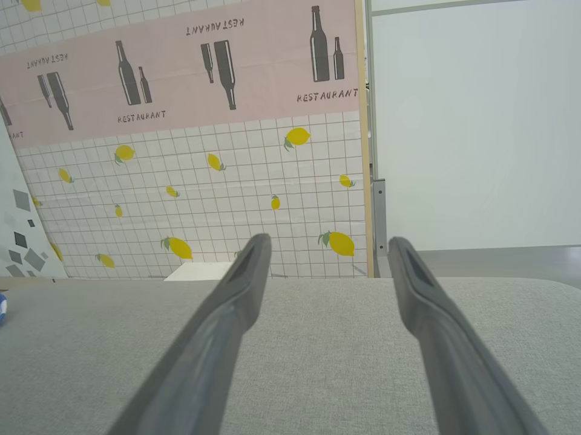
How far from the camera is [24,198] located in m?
1.24

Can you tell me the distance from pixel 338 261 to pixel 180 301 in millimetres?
619

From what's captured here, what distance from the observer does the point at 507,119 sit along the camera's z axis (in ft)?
2.89

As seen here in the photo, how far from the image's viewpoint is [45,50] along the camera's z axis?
993mm

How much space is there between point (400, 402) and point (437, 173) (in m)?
0.89

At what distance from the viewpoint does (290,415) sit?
0.27 metres

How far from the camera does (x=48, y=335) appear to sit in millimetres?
441

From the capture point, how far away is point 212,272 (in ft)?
3.46

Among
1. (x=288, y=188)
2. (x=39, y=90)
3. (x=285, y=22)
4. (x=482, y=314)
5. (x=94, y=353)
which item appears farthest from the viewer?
(x=39, y=90)

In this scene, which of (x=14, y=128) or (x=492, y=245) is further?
(x=14, y=128)

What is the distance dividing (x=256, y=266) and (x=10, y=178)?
1552 mm

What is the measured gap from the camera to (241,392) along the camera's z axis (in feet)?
0.98

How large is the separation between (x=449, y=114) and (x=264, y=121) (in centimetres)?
59.0

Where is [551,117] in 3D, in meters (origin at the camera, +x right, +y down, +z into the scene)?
(0.814, -0.314, 0.846)

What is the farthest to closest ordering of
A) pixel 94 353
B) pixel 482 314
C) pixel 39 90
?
pixel 39 90
pixel 94 353
pixel 482 314

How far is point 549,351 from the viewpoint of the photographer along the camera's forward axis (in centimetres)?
27.9

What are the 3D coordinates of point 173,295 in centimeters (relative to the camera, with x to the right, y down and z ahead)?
(-18.8, 12.7, 50.5)

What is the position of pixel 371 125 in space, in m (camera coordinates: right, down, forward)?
(0.251, -0.286, 0.905)

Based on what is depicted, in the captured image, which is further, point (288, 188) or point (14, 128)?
point (14, 128)

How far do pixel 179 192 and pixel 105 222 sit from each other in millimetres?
351

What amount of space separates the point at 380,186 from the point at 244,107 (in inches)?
20.06

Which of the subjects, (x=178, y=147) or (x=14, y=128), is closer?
(x=178, y=147)

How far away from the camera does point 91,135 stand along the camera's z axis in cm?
106.2
